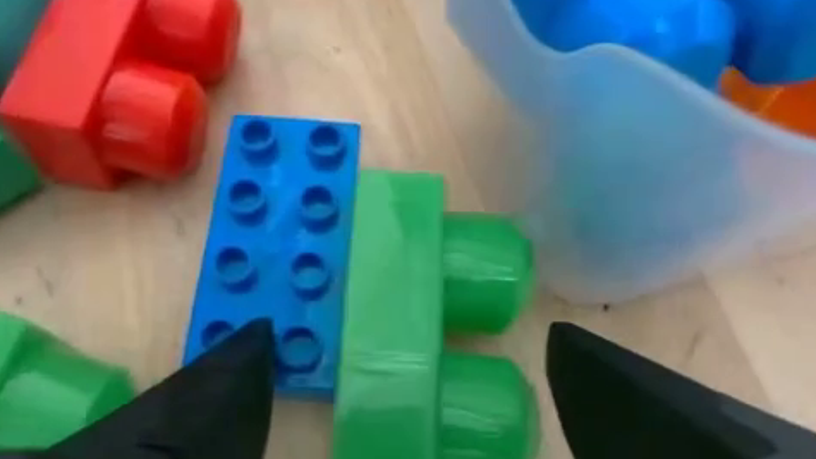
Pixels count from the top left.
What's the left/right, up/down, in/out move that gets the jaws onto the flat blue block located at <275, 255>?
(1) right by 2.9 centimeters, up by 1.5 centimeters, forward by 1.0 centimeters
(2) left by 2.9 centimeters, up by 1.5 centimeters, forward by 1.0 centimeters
(2) left by 2.9 centimeters, up by 1.5 centimeters, forward by 1.0 centimeters
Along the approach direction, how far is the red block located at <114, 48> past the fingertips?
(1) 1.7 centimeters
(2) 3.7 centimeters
(2) 3.7 centimeters
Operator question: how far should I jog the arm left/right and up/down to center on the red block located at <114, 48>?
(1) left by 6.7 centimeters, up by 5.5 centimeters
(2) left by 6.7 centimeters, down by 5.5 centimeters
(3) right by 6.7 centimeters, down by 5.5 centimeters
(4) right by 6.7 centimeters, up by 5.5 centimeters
(1) left by 6.7 centimeters, up by 5.5 centimeters
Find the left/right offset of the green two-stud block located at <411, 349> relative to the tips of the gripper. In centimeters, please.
Left by 0.2 centimeters
